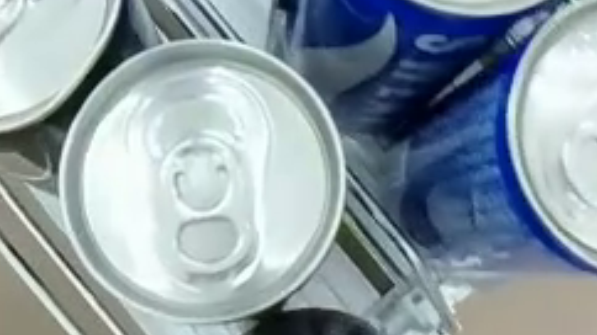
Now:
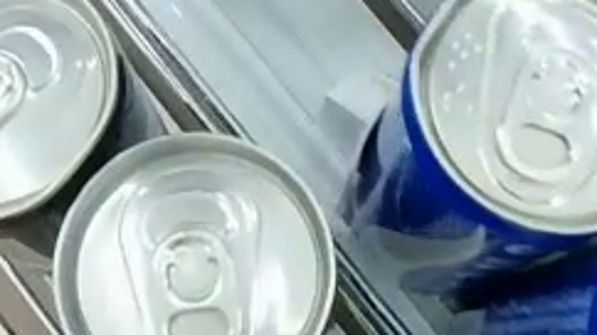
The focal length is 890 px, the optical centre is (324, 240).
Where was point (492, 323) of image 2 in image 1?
[416, 143]
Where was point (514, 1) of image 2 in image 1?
out of view
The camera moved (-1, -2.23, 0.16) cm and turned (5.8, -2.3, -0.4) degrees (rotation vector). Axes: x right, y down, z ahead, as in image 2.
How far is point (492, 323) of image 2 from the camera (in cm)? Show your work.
Match in image 1: (416, 143)
Lens distortion: small
Corrected for the turn = (416, 143) rotated by (-5.8, 2.3, 0.4) degrees = (452, 234)
Disparity in y = 234 - 323 = -89 px
Pixels from centre = 234 - 240 = -6 px
Depth = (focal length × move down - pixels from centre × move ahead) / disparity = (890 × (-2.23) - (-6) × 0.16) / (-89) = (-1984.7 - (-0.96)) / (-89) = -1983.74 / (-89) = 22.3 cm
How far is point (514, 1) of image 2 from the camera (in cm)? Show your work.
Match in image 1: out of view, so can't triangulate
Depth by eye ≈ 15.6 cm
